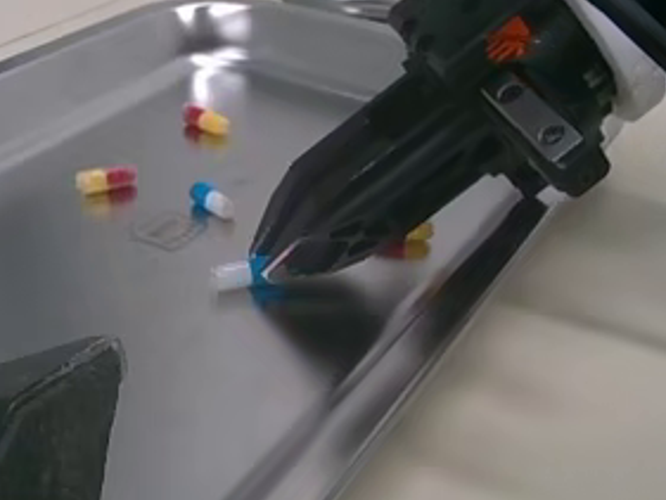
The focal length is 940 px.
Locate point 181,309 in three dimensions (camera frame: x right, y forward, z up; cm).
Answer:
(-4.1, 25.6, -1.6)

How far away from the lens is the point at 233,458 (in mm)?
207

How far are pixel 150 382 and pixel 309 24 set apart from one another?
0.736 feet

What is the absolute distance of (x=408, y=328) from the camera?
0.802ft

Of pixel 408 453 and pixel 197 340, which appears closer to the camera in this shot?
pixel 408 453

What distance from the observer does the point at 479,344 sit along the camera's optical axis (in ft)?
0.789

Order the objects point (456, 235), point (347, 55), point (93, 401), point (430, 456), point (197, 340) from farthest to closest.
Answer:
point (347, 55)
point (456, 235)
point (197, 340)
point (430, 456)
point (93, 401)

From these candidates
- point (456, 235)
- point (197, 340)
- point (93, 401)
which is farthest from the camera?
point (456, 235)

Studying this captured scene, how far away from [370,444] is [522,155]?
0.091 meters

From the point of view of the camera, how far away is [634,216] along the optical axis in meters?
0.300

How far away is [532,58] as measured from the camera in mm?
224

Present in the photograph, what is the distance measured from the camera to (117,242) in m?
0.287

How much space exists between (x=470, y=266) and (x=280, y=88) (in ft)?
0.579

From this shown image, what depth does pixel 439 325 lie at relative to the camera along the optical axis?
0.221 meters

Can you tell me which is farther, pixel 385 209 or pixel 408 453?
pixel 385 209

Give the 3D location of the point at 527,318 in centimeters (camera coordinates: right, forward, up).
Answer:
(5.3, 25.0, -1.9)

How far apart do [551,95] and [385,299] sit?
0.239 feet

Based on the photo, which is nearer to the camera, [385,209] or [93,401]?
[93,401]

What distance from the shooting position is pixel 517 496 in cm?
19.6

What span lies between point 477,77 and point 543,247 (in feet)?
0.242

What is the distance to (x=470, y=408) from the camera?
0.219 meters

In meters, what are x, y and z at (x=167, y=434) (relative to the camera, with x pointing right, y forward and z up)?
(-0.037, 0.213, -0.042)

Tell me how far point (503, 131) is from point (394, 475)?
0.293ft
